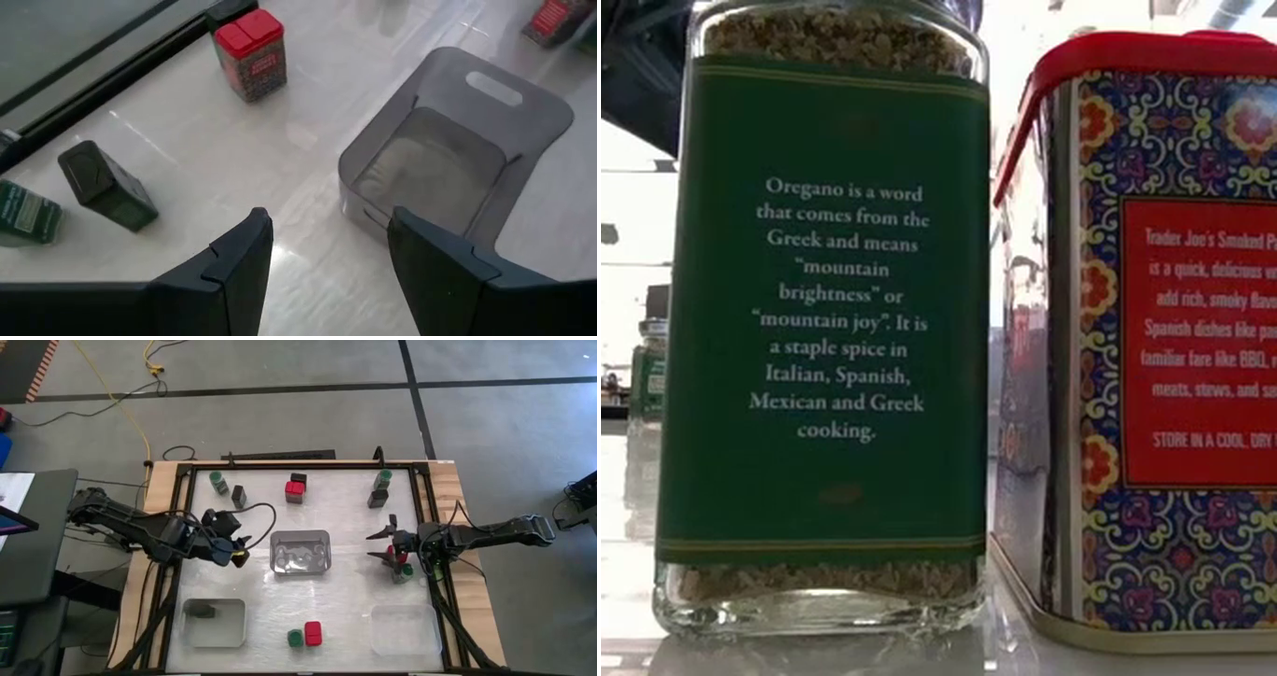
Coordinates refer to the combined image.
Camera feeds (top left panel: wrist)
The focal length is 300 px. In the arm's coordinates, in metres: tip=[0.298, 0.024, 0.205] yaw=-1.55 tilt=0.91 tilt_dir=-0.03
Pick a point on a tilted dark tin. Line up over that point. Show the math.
Tilted dark tin: at (106, 187)
Spot straight below the gripper: (301, 305)
Offset right in the image ~ -0.158 m
Offset up in the image ~ 0.073 m
Image right, in the arm's axes = (cos(yaw), sin(yaw)) = (cos(-1.55), sin(-1.55)) = (0.021, -1.000)
Image up, in the arm's axes = (-sin(yaw), cos(yaw)) = (1.000, 0.021)
Move = offset right * image right + offset up * image up = -0.158 * (0.021, -1.000) + 0.073 * (1.000, 0.021) = (0.070, 0.160) m
Target = tip + move = (0.298, 0.024) + (0.070, 0.160) = (0.368, 0.184) m
Length of the move = sqrt(0.070**2 + 0.160**2) = 0.175 m
Already lined up (within 0.02 m)? 0.175 >= 0.02, so no
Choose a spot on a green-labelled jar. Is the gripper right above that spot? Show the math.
Green-labelled jar: at (23, 214)
Spot straight below the gripper: (301, 305)
Offset right in the image ~ -0.247 m
Offset up in the image ~ 0.066 m
Image right, in the arm's axes = (cos(yaw), sin(yaw)) = (cos(-1.55), sin(-1.55)) = (0.021, -1.000)
Image up, in the arm's axes = (-sin(yaw), cos(yaw)) = (1.000, 0.021)
Move = offset right * image right + offset up * image up = -0.247 * (0.021, -1.000) + 0.066 * (1.000, 0.021) = (0.061, 0.248) m
Target = tip + move = (0.298, 0.024) + (0.061, 0.248) = (0.359, 0.272) m
Length of the move = sqrt(0.061**2 + 0.248**2) = 0.255 m
Lined up (within 0.02 m)? 0.255 >= 0.02, so no
